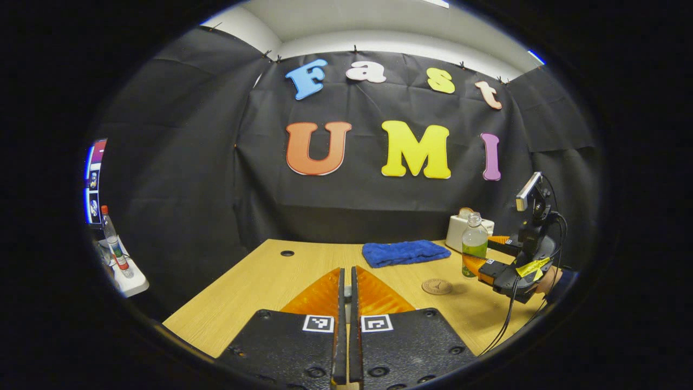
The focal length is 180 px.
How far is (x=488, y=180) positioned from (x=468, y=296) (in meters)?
0.719

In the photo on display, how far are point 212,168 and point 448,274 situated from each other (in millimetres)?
1029

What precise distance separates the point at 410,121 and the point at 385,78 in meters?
0.364

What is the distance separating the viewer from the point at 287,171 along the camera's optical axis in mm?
746

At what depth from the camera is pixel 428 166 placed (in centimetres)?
72.2

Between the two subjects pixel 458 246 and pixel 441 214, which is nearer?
pixel 458 246

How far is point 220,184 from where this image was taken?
25.51 inches

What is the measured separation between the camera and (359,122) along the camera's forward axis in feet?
2.479

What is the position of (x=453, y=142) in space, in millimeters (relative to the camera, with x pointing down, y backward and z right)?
(-328, -704, 537)

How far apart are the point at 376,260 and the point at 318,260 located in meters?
0.198

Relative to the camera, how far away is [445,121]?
0.707 meters

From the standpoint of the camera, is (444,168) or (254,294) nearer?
(254,294)

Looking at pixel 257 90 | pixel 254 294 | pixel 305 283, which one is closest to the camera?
pixel 254 294

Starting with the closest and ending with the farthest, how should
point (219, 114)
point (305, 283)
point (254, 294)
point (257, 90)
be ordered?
point (254, 294) → point (305, 283) → point (219, 114) → point (257, 90)

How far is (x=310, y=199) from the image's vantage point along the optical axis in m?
0.740

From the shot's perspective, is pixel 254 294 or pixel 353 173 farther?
pixel 353 173

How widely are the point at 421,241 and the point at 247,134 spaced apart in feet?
3.246

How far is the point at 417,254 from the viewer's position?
553 millimetres

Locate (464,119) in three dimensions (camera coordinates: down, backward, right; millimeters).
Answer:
(-505, -694, 653)

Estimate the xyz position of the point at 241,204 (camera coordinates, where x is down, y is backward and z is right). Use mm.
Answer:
(26, -736, -515)

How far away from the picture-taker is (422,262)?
0.536 metres

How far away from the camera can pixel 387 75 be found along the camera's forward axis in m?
0.735

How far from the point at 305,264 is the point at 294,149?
57.0 centimetres
